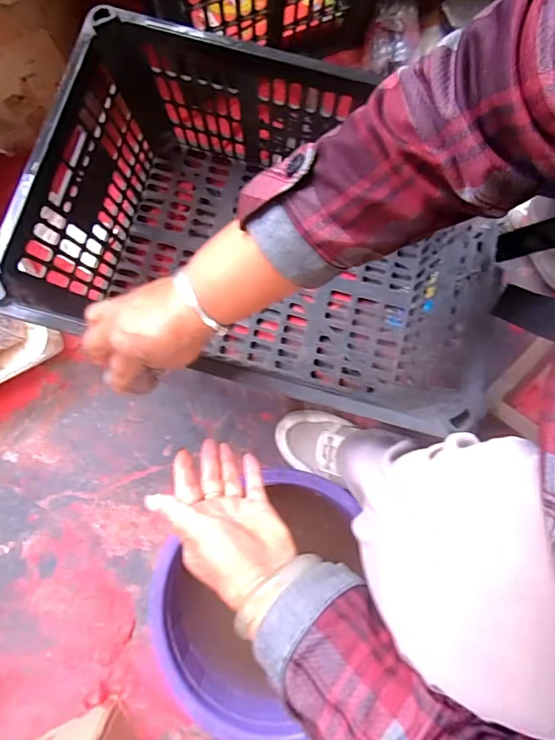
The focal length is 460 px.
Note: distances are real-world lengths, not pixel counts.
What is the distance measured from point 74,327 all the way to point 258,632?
290 mm

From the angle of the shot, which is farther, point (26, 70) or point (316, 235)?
point (26, 70)

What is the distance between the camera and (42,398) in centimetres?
71.7

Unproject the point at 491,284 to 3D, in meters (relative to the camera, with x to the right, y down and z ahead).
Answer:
(0.209, -0.089, 0.432)

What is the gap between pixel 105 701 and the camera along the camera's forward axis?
710 millimetres

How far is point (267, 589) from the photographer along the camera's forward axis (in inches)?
14.26

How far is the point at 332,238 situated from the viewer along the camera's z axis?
0.285 metres

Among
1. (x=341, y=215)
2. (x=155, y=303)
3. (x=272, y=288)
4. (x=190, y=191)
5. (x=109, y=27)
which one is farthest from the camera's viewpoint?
(x=190, y=191)

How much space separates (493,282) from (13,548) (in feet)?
2.372

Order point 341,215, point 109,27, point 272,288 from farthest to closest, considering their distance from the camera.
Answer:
point 109,27, point 272,288, point 341,215

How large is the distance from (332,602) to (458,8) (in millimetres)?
768

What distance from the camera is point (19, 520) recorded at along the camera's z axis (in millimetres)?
715

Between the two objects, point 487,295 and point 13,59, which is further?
point 13,59

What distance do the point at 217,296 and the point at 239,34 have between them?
21.96 inches

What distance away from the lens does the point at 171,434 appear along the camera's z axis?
2.355 feet

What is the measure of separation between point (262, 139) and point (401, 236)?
41.6 centimetres

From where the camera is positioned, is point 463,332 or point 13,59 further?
point 13,59

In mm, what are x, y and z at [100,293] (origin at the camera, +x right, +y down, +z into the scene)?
(-260, -124, 669)

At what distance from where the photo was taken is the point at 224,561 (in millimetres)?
378

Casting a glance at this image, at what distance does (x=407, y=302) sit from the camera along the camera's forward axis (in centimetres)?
69.0

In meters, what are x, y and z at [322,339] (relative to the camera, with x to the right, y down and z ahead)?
(0.070, -0.059, 0.703)

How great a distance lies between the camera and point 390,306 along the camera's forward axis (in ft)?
2.293

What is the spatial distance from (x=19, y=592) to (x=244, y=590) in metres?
0.501
